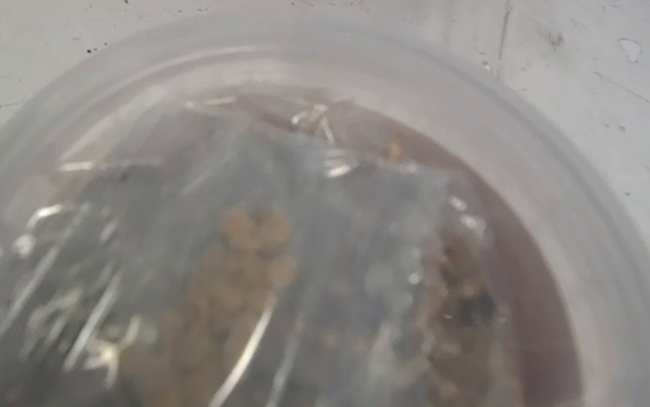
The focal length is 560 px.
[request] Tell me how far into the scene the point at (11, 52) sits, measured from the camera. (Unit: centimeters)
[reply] Around 14.5 centimeters.
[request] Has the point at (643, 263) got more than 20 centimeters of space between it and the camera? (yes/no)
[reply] no
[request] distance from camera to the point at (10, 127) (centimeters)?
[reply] Its depth is about 13.1 centimeters.
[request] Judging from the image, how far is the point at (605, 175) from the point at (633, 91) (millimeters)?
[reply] About 35 millimeters.
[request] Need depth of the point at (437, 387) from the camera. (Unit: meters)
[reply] Somewhere near 0.112 meters.
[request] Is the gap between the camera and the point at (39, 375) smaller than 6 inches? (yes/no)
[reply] yes
